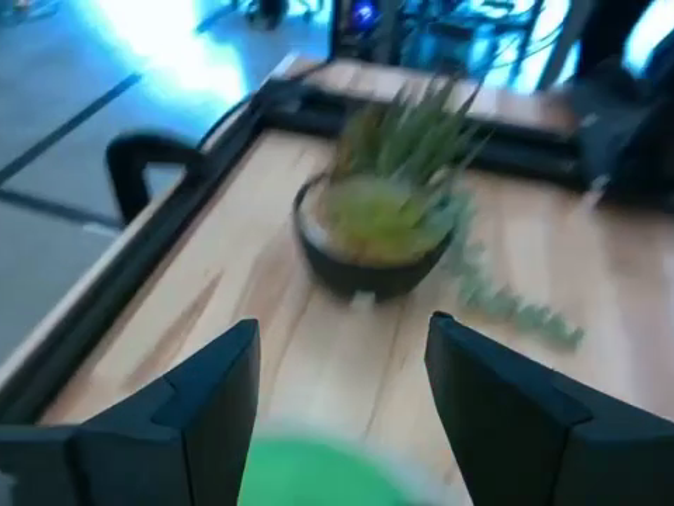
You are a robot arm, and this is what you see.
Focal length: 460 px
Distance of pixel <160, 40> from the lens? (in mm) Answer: 2757
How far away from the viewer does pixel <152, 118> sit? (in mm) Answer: 2070
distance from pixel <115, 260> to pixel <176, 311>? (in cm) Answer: 5.8
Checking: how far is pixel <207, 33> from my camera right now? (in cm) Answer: 287.4
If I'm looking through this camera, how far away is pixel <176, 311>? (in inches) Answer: 11.6
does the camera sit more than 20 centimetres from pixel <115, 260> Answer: yes
